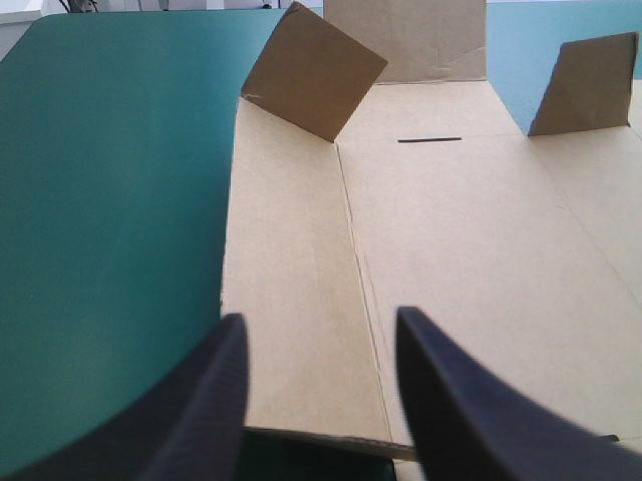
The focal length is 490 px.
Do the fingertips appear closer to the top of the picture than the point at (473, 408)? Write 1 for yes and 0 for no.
1

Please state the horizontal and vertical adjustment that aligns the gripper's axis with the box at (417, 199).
right by 84 mm, down by 60 mm

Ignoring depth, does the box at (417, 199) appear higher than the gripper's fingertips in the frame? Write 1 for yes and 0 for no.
1

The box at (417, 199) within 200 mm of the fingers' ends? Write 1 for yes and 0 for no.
0

